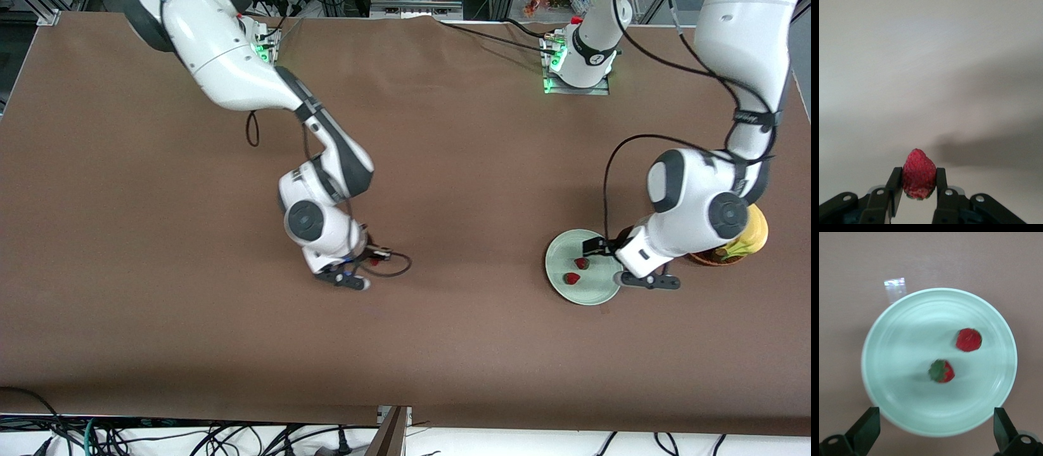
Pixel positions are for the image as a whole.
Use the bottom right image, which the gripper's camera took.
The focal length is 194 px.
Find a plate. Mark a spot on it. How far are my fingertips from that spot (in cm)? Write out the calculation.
Where the fingertips would meet: at (937, 411), depth ~ 16.4 cm
Plate: at (889, 411), depth ~ 25.1 cm
Ahead = object depth - fingertip depth = 25.1 - 16.4 = 8.7 cm
Right of the fingertips ~ -6.9 cm
Down from the fingertips ~ 3.3 cm
Distance = sqrt(ahead**2 + right**2 + down**2) = sqrt(8.7**2 + (-6.9)**2 + 3.3**2) = 11.6 cm
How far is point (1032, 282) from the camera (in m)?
0.266
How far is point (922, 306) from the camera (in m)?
0.242
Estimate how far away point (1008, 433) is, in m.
0.114
